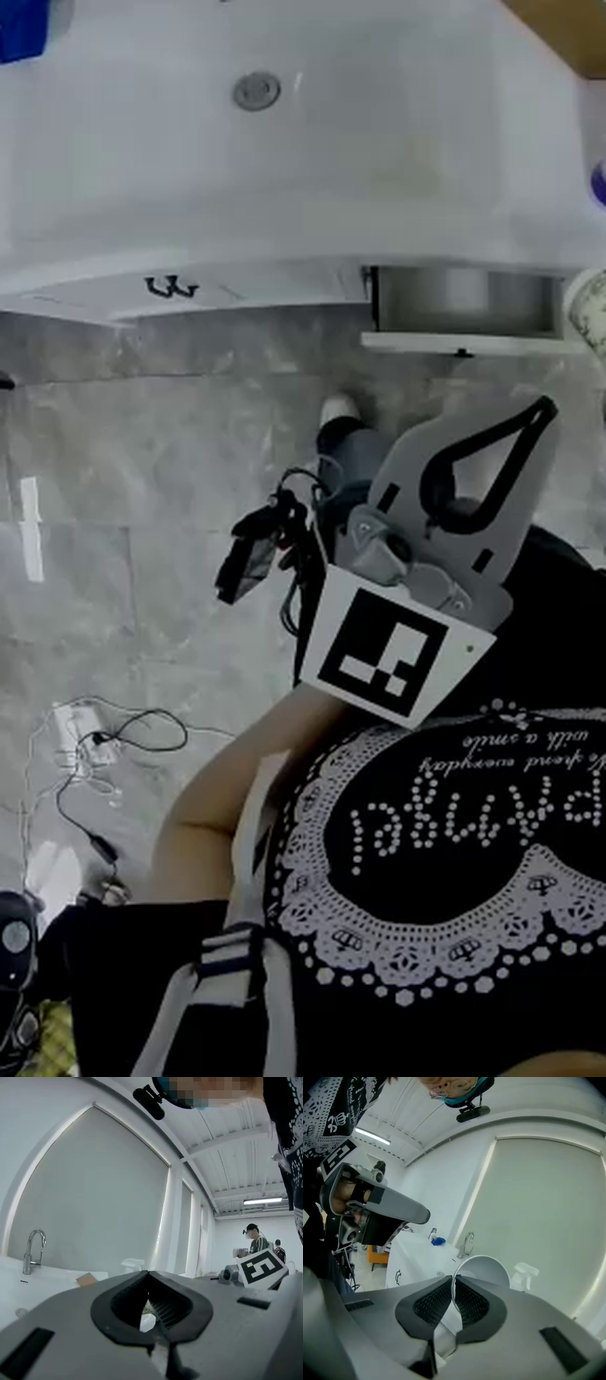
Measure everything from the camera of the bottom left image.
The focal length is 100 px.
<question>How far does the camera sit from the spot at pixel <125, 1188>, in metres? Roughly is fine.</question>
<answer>I'd estimate 1.05 metres.</answer>
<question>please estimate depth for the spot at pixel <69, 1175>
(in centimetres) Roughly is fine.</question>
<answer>That's 60 centimetres.</answer>
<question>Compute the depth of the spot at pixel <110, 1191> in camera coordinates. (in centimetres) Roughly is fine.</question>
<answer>About 91 centimetres.</answer>
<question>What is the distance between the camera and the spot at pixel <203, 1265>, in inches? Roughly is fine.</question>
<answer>I'd say 98 inches.</answer>
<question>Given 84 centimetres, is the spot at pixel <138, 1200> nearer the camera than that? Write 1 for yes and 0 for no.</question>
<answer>0</answer>
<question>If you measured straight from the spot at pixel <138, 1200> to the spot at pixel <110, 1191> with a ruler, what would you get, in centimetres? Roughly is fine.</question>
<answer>Straight line: 38 centimetres.</answer>
